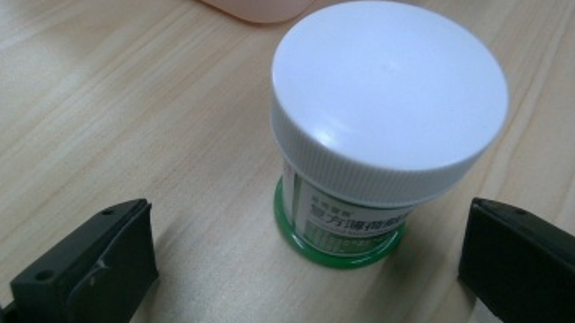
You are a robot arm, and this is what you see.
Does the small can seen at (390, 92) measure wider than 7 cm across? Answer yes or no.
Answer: no
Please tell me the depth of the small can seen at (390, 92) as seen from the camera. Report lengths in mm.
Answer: 59 mm
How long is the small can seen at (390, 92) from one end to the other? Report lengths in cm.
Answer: 6.4 cm
